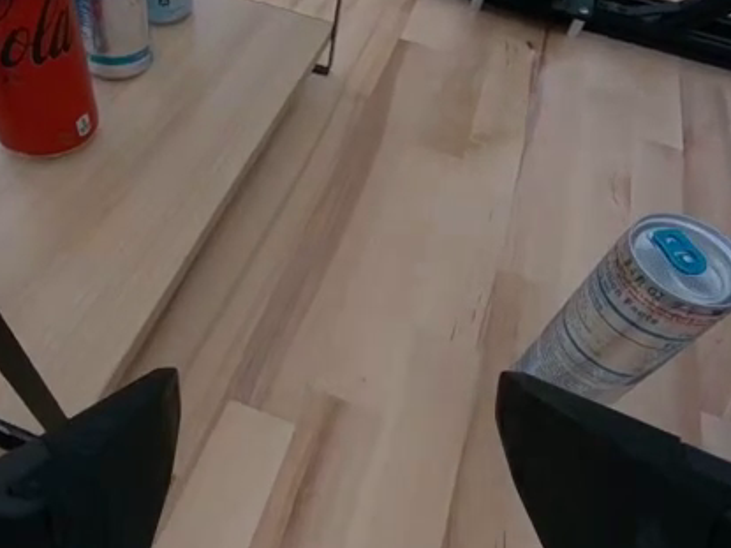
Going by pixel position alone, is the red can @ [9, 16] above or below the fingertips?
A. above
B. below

A.

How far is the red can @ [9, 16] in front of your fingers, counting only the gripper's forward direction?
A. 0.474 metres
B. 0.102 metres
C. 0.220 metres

C.

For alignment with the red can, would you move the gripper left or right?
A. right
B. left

B.

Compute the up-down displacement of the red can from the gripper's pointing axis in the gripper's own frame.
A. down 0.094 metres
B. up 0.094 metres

B.

